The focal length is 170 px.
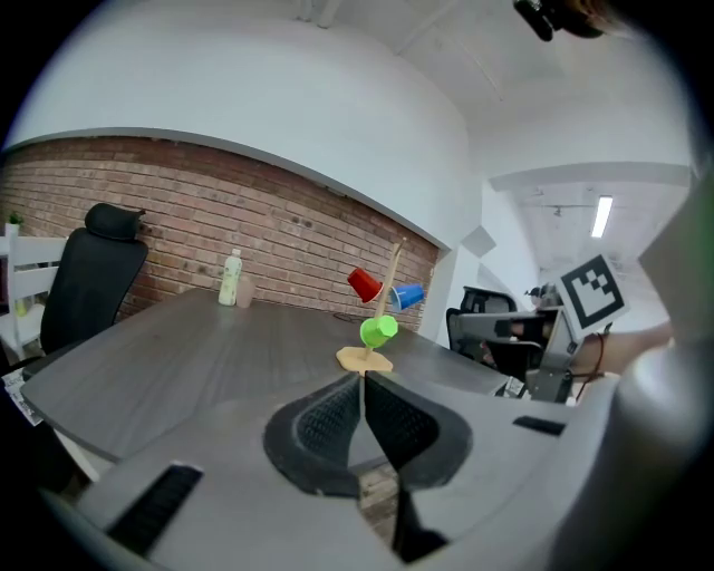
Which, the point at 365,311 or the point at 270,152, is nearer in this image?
the point at 270,152

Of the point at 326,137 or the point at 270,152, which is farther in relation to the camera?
the point at 326,137

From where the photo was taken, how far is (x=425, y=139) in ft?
3.230

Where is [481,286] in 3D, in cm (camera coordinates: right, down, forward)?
(146.3, 1.2, 174.4)

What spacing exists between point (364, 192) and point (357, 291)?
0.650m

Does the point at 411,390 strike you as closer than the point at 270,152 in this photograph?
Yes

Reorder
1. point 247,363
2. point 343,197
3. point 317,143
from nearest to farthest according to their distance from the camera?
1. point 247,363
2. point 317,143
3. point 343,197

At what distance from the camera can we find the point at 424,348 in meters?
0.720

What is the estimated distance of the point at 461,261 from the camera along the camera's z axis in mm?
1235

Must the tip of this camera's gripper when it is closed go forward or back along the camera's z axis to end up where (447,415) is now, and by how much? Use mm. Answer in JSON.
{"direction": "back", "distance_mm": 59}

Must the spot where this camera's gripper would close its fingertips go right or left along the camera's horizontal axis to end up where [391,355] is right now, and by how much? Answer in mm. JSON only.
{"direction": "right", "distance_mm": 106}

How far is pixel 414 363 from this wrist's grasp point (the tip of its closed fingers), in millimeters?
507

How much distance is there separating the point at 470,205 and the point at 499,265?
1149mm

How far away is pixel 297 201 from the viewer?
80.8cm

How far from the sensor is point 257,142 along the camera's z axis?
0.549 m

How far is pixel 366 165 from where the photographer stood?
2.659 feet

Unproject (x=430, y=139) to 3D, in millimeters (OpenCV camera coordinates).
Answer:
(556, -1128, 1006)

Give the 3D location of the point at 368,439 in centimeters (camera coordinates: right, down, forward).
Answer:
(1.6, 23.3, 19.9)

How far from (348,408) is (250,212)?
925 millimetres

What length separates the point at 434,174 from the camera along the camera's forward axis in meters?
1.058

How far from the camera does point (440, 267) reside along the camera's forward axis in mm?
1317

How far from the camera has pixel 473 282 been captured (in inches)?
53.85

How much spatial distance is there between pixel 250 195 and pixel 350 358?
2.837 ft

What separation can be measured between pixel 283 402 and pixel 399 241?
1.201m

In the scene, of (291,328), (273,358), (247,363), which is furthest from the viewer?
(291,328)

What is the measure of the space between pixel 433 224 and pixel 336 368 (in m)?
1.128

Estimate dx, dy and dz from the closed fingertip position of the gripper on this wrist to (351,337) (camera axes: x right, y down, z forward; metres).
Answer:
(-0.033, 0.153, 0.534)
